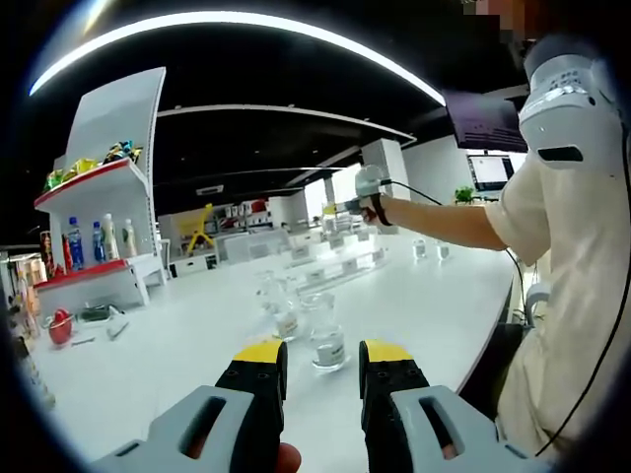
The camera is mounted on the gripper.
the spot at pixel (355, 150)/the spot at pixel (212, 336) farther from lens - The spot at pixel (355, 150)
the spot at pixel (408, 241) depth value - 96 cm
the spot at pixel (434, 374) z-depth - 16 cm
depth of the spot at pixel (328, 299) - 22 cm
